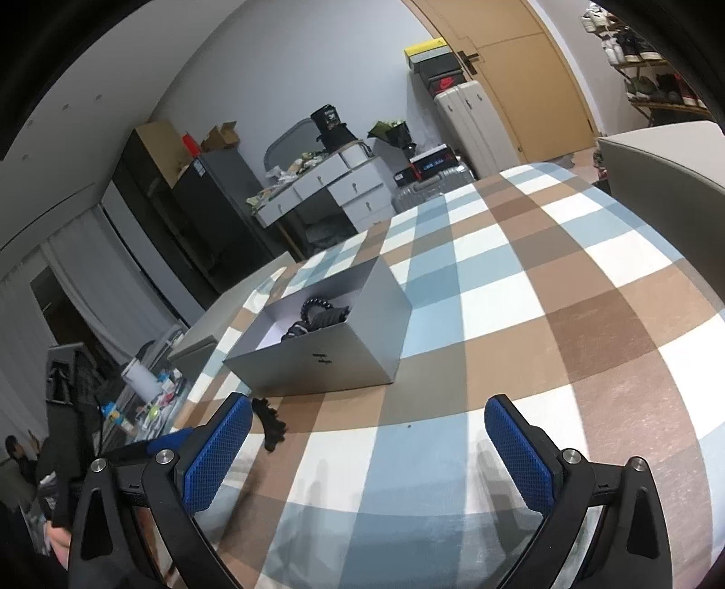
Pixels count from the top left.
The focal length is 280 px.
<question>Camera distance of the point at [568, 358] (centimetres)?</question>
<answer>Approx. 13.7 centimetres</answer>
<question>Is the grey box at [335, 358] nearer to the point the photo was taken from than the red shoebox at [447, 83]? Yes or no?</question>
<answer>Yes</answer>
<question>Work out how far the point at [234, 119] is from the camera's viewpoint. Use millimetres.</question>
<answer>Approx. 1805 millimetres</answer>
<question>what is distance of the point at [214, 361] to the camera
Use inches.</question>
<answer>Approx. 19.2 inches</answer>
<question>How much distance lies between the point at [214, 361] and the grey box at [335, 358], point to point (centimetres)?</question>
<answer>Approx. 40.1 centimetres</answer>
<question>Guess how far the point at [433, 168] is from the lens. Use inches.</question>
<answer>Approx. 51.1 inches</answer>
